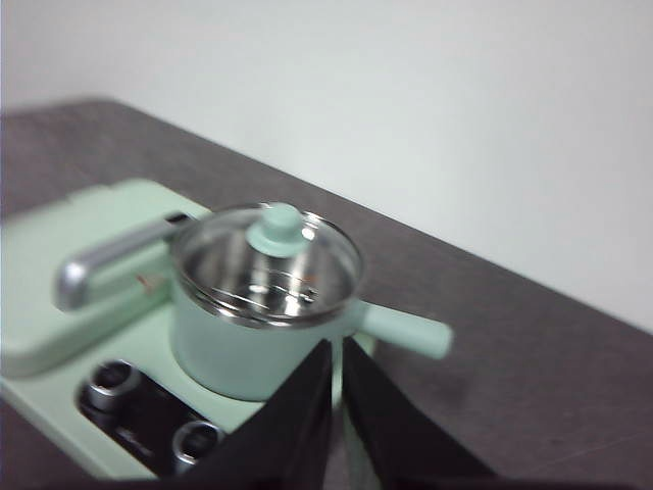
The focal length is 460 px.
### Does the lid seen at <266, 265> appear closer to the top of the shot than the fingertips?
yes

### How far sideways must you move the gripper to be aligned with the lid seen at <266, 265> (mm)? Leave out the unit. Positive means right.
-65

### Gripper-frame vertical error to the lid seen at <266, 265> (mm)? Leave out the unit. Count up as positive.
-107

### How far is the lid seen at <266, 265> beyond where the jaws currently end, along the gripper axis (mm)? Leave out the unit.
297

